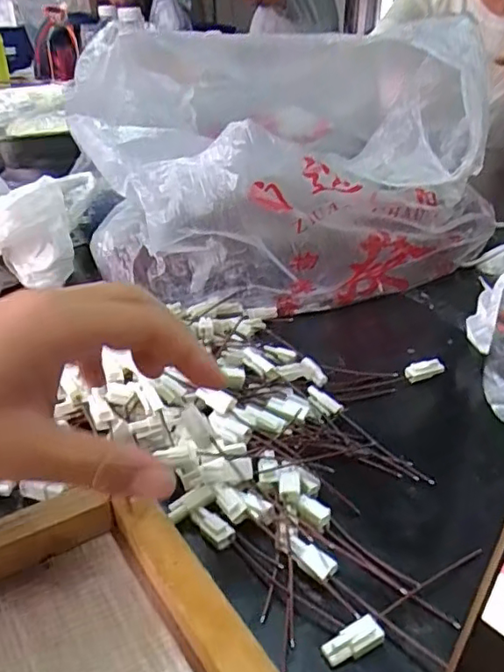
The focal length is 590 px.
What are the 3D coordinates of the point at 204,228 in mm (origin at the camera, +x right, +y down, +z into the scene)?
(-35, -80, 441)

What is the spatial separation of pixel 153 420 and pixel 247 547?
9.0 centimetres

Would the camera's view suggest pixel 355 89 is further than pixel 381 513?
Yes

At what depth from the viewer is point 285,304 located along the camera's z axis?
0.507m

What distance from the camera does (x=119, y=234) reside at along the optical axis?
19.73 inches

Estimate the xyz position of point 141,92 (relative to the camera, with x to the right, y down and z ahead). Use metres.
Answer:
(-0.099, -0.219, 0.536)

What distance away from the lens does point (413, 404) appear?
0.413 metres

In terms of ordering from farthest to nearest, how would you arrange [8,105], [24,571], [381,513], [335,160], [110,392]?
1. [8,105]
2. [335,160]
3. [110,392]
4. [381,513]
5. [24,571]

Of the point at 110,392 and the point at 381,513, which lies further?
the point at 110,392

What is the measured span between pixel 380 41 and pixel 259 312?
28.7cm

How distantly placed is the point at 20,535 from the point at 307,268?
11.46 inches

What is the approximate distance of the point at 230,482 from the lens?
1.002 ft

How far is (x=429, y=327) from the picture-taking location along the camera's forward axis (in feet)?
1.706

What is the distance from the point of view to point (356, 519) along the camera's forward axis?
30.4 centimetres

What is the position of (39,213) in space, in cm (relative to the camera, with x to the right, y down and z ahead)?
(-18.4, -10.6, 51.1)

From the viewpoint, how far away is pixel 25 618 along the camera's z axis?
0.825 ft

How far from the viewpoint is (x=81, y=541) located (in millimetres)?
285

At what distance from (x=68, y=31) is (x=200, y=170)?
1.487m

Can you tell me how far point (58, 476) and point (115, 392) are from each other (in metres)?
0.123

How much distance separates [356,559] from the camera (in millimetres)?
279

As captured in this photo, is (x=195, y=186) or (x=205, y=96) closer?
(x=195, y=186)

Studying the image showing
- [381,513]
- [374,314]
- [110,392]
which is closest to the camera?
[381,513]
